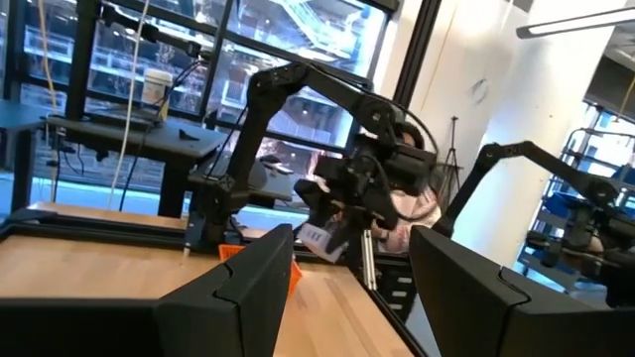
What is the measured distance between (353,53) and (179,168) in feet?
9.933

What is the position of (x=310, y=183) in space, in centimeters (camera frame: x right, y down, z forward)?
(-1.9, 0.4, 57.8)

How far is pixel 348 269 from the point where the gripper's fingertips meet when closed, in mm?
803

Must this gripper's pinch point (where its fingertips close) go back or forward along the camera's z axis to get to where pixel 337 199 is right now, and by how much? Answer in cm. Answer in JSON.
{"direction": "forward", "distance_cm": 42.7}

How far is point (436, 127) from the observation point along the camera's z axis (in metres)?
3.457

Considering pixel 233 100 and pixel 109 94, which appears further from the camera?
pixel 233 100

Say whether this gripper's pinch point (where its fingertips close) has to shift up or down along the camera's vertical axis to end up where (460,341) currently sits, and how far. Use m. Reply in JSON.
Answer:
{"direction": "down", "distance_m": 0.018}

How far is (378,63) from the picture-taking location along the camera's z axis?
3620 mm

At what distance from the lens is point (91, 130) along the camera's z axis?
3.306 ft

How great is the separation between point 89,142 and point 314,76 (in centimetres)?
84.0

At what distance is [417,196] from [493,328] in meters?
0.490

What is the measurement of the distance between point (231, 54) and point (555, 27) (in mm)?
3017

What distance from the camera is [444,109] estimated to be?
3428 millimetres

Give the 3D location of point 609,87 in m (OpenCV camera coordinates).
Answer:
(3.489, -1.137, 3.840)

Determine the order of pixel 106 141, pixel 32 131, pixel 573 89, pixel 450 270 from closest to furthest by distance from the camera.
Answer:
pixel 450 270 → pixel 106 141 → pixel 32 131 → pixel 573 89

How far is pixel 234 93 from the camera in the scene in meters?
3.451

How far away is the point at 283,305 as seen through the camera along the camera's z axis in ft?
0.304

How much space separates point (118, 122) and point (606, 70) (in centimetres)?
503.3

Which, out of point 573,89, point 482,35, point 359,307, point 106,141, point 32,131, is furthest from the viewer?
point 482,35

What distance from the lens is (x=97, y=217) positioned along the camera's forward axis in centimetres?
73.4

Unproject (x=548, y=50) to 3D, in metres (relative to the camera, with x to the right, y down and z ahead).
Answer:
(2.167, -1.256, 3.026)

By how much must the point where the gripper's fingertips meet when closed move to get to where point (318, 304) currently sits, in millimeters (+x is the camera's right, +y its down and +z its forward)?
(-13, 236, 556)

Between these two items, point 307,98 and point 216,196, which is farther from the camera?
point 307,98

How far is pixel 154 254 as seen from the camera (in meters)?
0.679

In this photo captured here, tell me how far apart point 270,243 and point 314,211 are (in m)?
0.468

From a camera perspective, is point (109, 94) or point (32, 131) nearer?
point (32, 131)

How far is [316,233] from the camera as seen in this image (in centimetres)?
53.4
